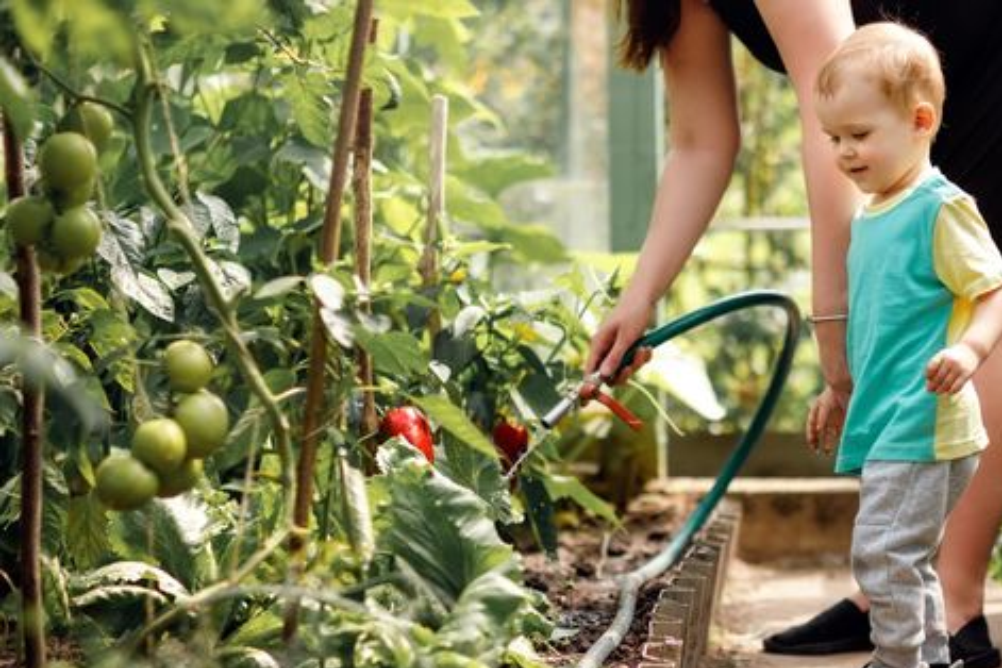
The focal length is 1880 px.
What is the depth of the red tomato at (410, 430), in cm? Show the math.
Endpoints: (382, 419), (434, 445)
Real size ≈ 8.0 cm
Size in pixels = √((434 − 382)² + (445 − 419)²) = 58 px
Depth = focal length × real size ÷ size in pixels = 1880 × 8.0 ÷ 58 = 259.3 cm
